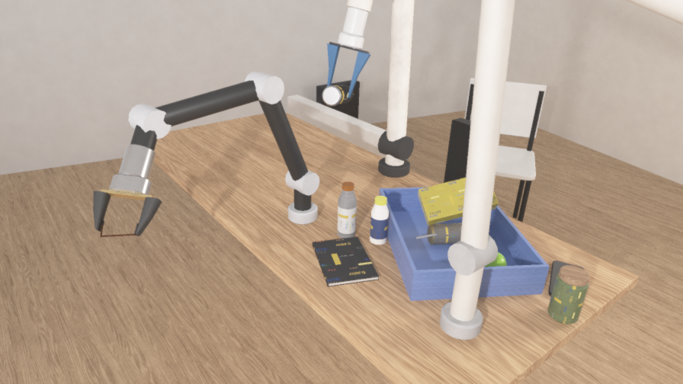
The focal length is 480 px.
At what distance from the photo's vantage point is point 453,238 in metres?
1.21

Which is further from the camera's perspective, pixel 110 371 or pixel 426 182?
pixel 110 371

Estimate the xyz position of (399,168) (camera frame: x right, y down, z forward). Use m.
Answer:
(0.191, -0.080, 1.594)

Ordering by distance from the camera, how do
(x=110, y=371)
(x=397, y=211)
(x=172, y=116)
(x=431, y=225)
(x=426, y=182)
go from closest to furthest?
(x=172, y=116) → (x=431, y=225) → (x=397, y=211) → (x=426, y=182) → (x=110, y=371)

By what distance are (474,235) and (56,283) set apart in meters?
2.25

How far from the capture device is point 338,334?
82.65 inches

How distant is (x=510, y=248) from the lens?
1202 millimetres

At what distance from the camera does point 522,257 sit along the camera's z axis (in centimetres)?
114.1

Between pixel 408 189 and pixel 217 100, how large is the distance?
58.6 cm

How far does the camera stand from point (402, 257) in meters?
1.11

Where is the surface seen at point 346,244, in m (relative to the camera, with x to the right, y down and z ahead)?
(0.013, 0.134, 1.214)

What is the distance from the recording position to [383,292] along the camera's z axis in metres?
1.06

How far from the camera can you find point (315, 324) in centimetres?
214.7

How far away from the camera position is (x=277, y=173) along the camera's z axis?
1.61 m

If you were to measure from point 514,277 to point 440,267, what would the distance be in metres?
0.17

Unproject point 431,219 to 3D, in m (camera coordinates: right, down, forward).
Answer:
(0.223, 0.067, 1.195)

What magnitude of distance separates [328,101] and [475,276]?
614mm

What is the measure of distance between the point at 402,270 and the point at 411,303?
9.3 cm

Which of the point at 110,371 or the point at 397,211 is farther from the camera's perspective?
the point at 110,371

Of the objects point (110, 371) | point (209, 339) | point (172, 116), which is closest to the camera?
point (172, 116)

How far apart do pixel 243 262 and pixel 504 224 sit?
1.65 meters

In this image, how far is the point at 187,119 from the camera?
1054 mm

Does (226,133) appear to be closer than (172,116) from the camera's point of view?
No
